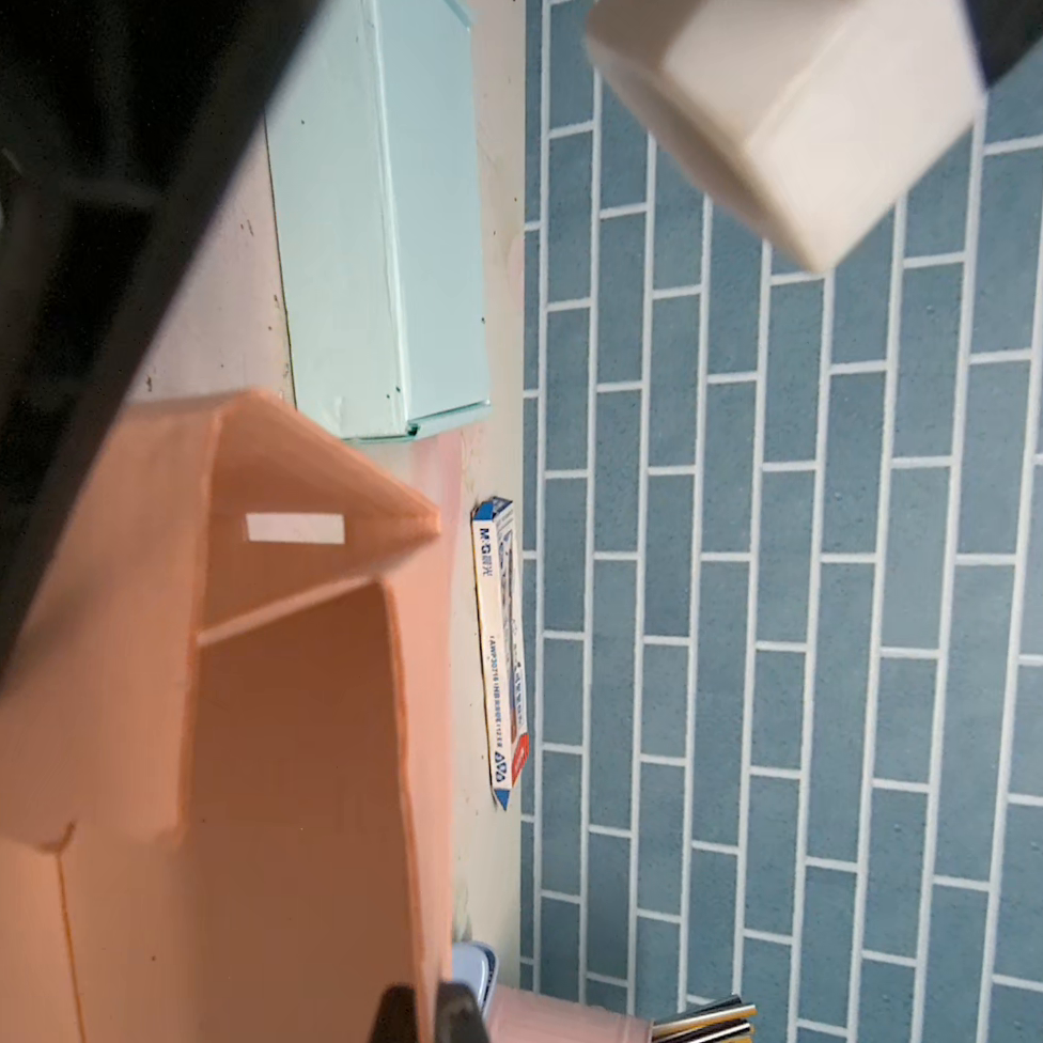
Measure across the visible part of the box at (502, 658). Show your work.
Physical size ≈ 19.1 cm
Opposite edges: (491, 499), (512, 786)
Size in pixels = sqrt((512 - 491)^2 + (786 - 499)^2) = 288 px
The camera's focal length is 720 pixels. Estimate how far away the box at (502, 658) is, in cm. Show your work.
Distance = focal length * physical size / size in pixels = 720 * 19.1 / 288 = 47.8 cm
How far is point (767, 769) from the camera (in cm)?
56.8
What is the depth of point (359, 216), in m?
0.243
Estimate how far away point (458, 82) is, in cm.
29.4
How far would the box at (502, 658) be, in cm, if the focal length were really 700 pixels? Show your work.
Distance = focal length * physical size / size in pixels = 700 * 19.1 / 288 = 46.4 cm
